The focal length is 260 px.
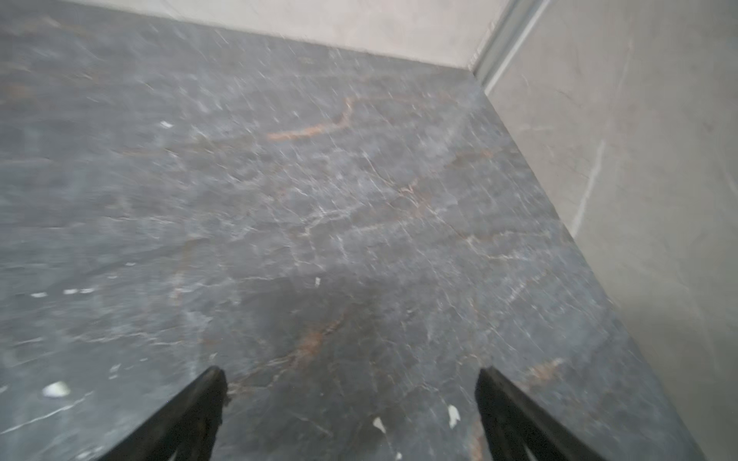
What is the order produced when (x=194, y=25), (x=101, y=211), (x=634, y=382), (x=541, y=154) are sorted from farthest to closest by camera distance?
(x=541, y=154) > (x=194, y=25) > (x=634, y=382) > (x=101, y=211)

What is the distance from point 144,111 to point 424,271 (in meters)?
0.258

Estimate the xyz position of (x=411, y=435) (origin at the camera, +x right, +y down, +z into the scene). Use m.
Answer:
(0.032, 0.109, 0.147)

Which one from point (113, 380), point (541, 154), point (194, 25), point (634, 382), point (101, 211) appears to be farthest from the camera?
point (541, 154)

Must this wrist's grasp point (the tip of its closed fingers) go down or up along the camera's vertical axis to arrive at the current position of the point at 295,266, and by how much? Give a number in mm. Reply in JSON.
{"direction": "up", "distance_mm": 28}

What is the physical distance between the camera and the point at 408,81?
0.332m

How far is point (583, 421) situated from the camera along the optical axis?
174 mm

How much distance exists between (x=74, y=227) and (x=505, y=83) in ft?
1.642

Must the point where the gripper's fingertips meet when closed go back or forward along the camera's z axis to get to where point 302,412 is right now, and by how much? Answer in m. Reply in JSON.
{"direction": "forward", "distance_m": 0.046}

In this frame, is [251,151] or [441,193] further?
[441,193]

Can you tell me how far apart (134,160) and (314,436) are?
214 millimetres

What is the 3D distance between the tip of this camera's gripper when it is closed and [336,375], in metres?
0.066

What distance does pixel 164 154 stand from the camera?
0.199 m

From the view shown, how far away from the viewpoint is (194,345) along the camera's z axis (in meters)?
0.144

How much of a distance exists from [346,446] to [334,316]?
64 mm

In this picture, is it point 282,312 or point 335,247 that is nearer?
point 282,312

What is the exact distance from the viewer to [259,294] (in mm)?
165

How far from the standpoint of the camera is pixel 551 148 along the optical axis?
33.4 cm

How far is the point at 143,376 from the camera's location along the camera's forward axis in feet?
0.437

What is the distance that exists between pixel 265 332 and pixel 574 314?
0.243 m

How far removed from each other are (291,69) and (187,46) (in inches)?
4.09

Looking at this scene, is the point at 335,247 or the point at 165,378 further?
the point at 335,247

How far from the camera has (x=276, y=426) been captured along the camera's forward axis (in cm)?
13.5

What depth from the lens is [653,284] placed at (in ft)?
0.842

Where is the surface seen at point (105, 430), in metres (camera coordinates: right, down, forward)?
(-0.117, 0.087, 0.121)

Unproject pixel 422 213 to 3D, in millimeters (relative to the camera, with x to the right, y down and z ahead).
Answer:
(59, -15, 229)

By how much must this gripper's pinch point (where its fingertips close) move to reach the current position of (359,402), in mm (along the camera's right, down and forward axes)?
(2, 42, 54)
